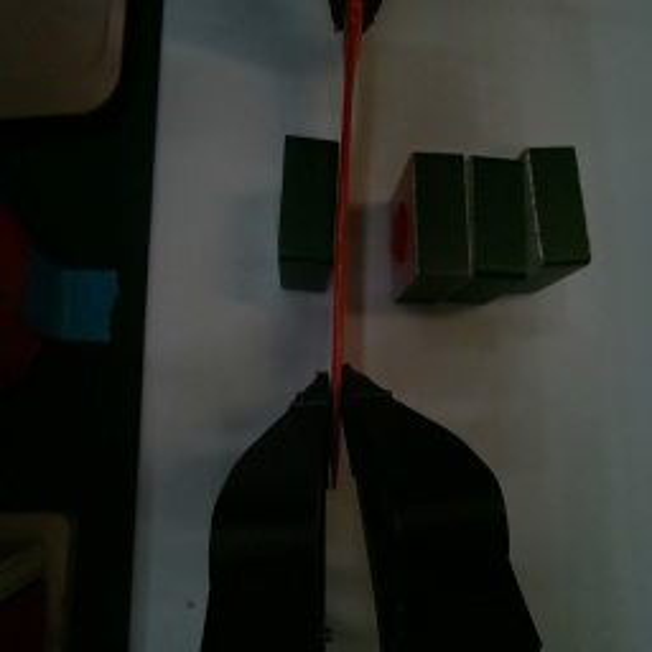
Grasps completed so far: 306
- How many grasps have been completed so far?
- 306 grasps.
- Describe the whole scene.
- A black gripper reaches in from the bottom over a white surface, with a thin red strip between its fingers. One dark green block sits to the left of the strip, and three more stand in a row to the right. Along the dark left side there is a piece of blue tape next to something red, with parts of pale objects at the corners.
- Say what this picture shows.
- It shows a black gripper with a thin red strip between its fingers, above a white surface with dark green blocks on either side of the strip.
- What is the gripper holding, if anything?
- A thin red strip.
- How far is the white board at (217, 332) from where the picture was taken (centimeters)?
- About 16.3 centimeters
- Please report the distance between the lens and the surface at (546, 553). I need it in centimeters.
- About 15.9 centimeters
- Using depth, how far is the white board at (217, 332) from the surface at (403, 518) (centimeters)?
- About 11.1 centimeters
